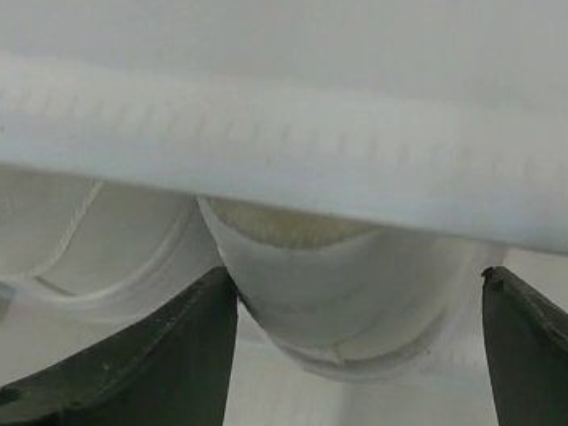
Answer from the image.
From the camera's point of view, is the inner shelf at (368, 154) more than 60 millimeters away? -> Yes.
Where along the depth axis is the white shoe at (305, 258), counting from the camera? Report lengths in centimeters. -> 10.2 centimeters.
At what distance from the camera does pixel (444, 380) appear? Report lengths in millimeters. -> 213 millimeters.
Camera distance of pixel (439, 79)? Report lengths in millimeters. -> 80 millimeters.
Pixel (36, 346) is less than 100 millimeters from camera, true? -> No.
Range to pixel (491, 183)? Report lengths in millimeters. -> 73 millimeters.
